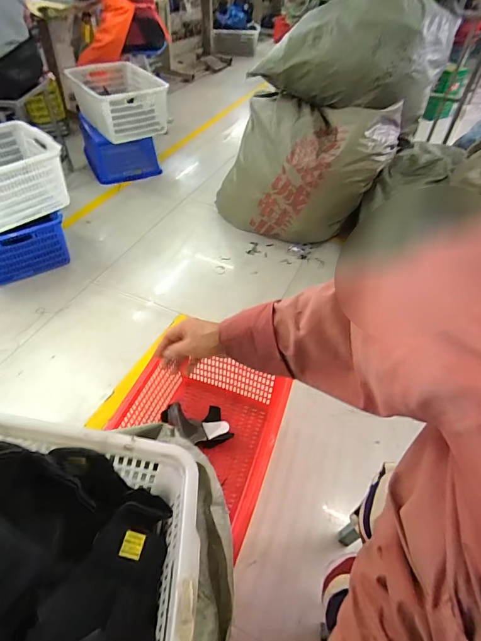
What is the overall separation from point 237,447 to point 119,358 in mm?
551

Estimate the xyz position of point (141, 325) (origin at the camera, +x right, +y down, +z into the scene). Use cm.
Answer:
(-38.0, 1.8, 138.6)

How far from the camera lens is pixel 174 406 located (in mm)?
1082

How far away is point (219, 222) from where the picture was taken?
1825 millimetres

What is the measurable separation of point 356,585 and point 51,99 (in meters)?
2.62

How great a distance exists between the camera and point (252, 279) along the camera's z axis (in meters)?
1.65

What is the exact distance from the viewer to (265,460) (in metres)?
0.87

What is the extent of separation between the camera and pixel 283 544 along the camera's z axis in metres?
0.97

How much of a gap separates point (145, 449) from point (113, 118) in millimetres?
1798

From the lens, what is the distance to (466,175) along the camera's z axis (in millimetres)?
1245

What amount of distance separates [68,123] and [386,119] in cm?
193.4

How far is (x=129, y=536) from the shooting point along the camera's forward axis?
507 mm

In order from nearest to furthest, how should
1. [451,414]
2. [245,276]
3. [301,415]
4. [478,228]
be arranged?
1. [478,228]
2. [451,414]
3. [301,415]
4. [245,276]

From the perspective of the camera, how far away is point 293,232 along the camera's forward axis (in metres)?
1.67

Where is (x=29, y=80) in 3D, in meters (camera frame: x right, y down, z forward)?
(-0.987, -1.123, 1.680)

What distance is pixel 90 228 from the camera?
1.77 meters

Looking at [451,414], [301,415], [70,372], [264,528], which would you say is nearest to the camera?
[451,414]

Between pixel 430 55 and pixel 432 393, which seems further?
pixel 430 55

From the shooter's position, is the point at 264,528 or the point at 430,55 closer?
the point at 264,528

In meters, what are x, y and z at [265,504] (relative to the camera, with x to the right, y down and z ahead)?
(0.071, 0.524, 1.025)

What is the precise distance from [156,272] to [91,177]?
96.9 cm

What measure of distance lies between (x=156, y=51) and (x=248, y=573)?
2.71 metres

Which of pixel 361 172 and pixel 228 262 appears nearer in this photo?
pixel 361 172
